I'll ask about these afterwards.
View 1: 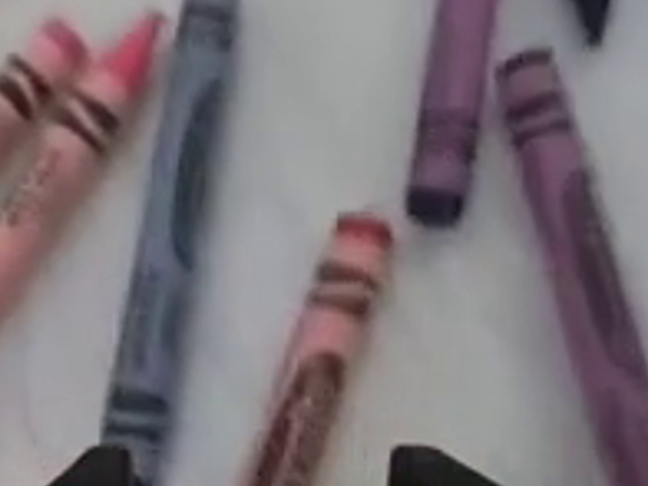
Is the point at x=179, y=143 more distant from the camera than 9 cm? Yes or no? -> yes
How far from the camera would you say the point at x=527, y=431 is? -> about 14.3 cm
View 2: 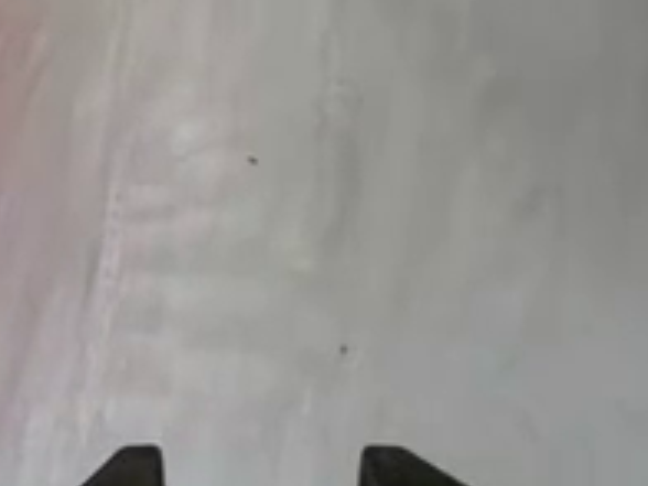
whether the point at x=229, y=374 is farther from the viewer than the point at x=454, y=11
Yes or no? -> no
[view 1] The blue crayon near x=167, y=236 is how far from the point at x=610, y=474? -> about 6.9 cm
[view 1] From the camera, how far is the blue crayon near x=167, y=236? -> about 15.8 cm
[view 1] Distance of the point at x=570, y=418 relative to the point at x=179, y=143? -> about 6.9 cm
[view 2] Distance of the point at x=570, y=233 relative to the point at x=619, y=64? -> about 3.6 cm
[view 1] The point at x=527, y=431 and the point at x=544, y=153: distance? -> about 3.9 cm
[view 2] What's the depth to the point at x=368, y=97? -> about 20.3 cm
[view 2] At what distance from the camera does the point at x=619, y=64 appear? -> about 20.4 cm
